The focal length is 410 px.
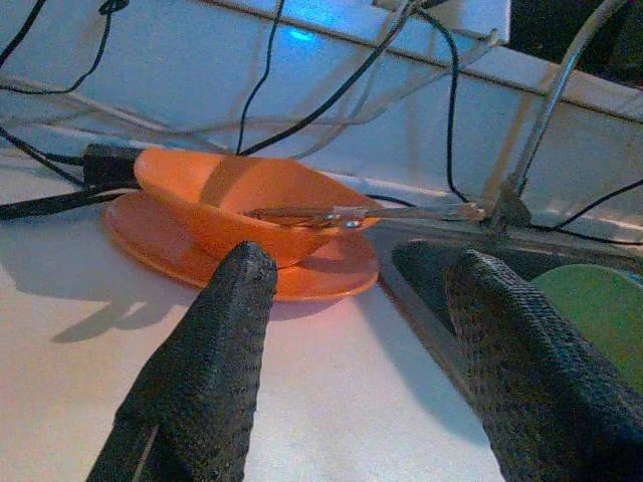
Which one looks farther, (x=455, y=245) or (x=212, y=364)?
(x=455, y=245)

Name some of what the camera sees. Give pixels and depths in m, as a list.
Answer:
- orange plate (301, 281): 0.312 m

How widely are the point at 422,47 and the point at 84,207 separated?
0.41 metres

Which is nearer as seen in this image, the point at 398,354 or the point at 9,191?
the point at 398,354

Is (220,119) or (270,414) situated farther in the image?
(220,119)

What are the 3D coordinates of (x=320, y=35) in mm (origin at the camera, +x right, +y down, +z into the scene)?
(-3, -233, 452)

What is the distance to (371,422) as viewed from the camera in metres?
0.21

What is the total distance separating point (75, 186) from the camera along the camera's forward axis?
0.40 metres

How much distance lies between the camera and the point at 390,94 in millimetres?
504

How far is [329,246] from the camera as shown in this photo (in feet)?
1.25

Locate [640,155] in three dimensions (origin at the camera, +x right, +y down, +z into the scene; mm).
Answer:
(503, -139, 635)

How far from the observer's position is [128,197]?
34.9 cm

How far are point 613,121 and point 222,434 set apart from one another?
727 millimetres

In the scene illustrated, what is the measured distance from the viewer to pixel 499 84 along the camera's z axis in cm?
53.6

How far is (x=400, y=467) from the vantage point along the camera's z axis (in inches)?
7.32

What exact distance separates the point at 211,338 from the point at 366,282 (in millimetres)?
255

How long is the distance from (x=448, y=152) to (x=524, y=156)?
0.432ft

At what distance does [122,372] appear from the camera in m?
0.20
